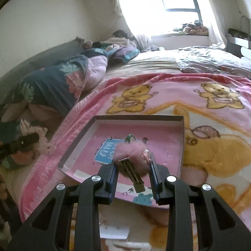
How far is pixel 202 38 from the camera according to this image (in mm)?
1599

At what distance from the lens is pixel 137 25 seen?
183.8 cm

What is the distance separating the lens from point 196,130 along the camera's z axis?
276 mm

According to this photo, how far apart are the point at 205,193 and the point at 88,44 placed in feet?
7.37

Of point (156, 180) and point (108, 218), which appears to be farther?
point (108, 218)

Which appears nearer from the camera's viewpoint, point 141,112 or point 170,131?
point 170,131

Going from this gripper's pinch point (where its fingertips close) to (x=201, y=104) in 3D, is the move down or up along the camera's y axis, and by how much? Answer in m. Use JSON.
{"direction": "up", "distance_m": 0.112}

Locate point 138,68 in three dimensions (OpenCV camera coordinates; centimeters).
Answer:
(9.8, -46.1, 87.2)

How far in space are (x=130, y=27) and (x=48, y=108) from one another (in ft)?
8.20

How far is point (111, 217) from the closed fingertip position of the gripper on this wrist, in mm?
158

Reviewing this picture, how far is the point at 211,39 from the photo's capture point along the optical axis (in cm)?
147.4

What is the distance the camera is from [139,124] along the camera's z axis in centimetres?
35.5

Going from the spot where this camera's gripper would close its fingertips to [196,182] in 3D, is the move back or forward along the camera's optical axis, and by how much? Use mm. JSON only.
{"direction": "forward", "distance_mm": 56}

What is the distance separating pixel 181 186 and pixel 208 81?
56.5cm

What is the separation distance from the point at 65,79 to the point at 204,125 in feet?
1.97

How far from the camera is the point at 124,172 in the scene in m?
0.10

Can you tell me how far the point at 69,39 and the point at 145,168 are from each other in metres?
2.37

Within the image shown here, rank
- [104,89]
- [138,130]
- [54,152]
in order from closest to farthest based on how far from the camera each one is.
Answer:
[138,130] → [54,152] → [104,89]

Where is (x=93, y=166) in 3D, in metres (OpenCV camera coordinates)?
(-0.085, 0.107, 0.294)

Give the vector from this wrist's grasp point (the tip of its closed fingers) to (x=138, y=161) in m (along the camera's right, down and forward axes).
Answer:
(0.001, -0.007, -0.028)

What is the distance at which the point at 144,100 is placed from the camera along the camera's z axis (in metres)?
0.46

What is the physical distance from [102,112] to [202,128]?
0.38 m

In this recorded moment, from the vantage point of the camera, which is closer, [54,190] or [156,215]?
[54,190]

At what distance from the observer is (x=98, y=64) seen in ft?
2.79

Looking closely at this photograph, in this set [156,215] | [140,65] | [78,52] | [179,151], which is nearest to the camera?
[156,215]

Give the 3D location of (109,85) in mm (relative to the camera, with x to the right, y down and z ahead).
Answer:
(-95, -233, 657)

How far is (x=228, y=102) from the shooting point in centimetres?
30.0
